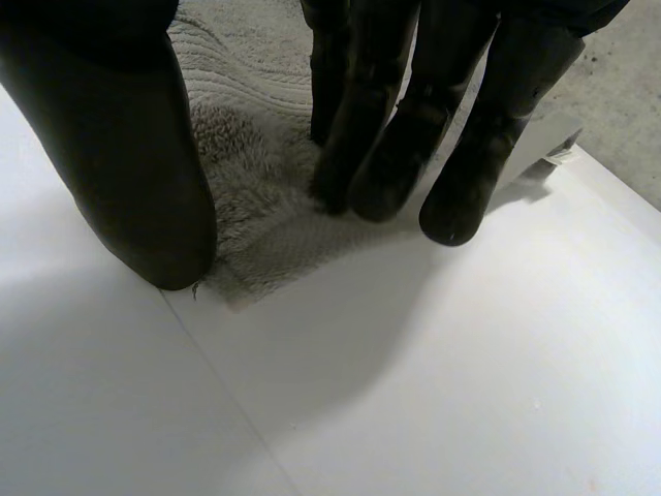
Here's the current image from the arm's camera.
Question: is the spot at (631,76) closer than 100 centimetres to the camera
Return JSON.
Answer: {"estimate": true}

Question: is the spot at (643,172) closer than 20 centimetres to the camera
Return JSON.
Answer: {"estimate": false}

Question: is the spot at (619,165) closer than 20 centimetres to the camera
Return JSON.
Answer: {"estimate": false}

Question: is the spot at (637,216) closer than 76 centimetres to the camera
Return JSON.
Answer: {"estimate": true}

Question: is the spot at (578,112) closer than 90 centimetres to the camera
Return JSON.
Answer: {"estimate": true}

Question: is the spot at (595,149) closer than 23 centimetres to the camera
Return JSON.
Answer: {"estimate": false}

